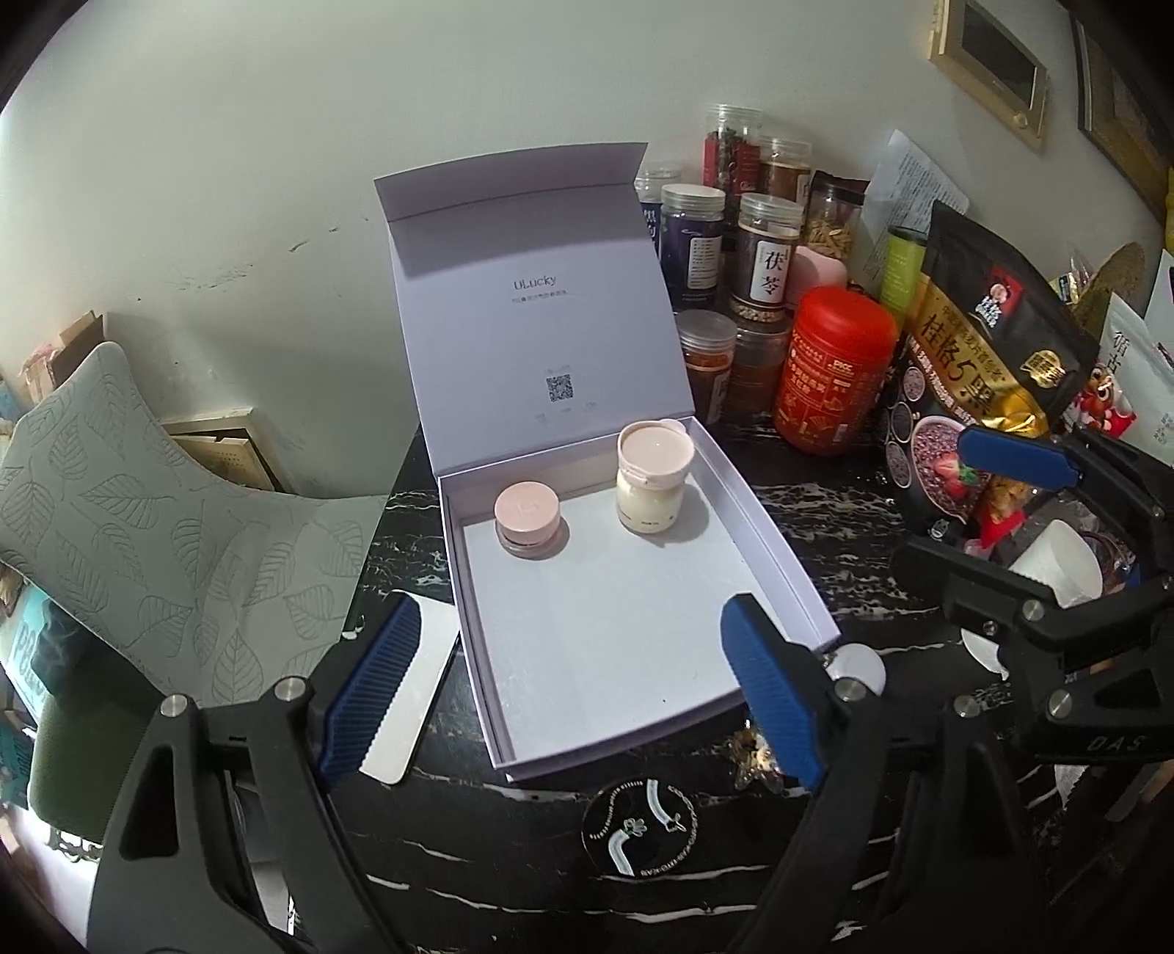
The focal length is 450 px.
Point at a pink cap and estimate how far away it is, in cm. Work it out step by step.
Pixel: (653, 483)
Opposite edges: (618, 454), (694, 454)
Span in pixels = 694 − 618 = 76 px
True span ≈ 5.7 cm
Distance = focal length × true span ÷ span in pixels = 450 × 5.7 ÷ 76 = 33.8 cm
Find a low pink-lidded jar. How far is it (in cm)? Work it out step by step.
Pixel: (527, 514)
Opposite edges: (519, 482), (538, 557)
Span in pixels = √((538 − 519)² + (557 − 482)²) = 77 px
True span ≈ 6.2 cm
Distance = focal length × true span ÷ span in pixels = 450 × 6.2 ÷ 77 = 36.2 cm
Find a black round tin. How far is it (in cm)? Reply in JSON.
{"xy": [637, 824], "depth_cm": 19.2}
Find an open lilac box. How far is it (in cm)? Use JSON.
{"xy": [763, 543], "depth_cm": 31.3}
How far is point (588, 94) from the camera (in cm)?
34.6
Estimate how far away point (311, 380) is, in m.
0.639
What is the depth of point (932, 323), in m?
0.315
